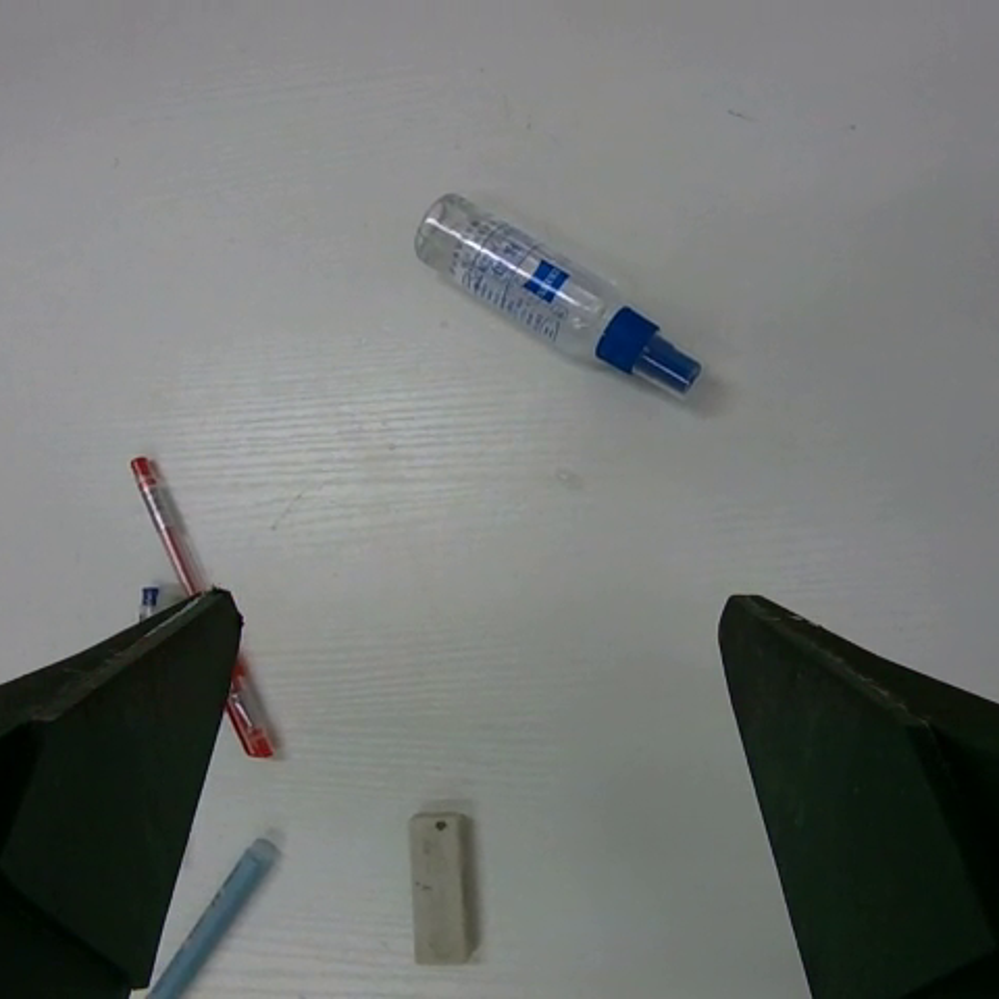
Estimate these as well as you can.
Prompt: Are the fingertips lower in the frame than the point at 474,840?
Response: no

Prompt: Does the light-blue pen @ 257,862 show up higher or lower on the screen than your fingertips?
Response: lower

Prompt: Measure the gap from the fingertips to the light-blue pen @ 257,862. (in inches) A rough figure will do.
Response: 10

